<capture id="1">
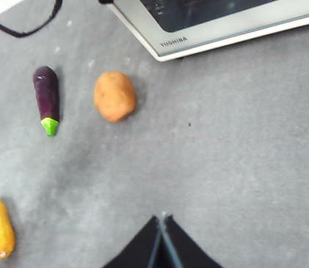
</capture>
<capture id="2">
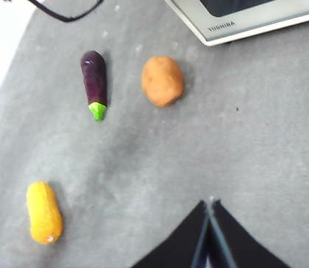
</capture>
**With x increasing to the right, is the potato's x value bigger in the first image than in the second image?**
no

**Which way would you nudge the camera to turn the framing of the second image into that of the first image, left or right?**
right

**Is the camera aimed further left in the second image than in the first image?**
yes

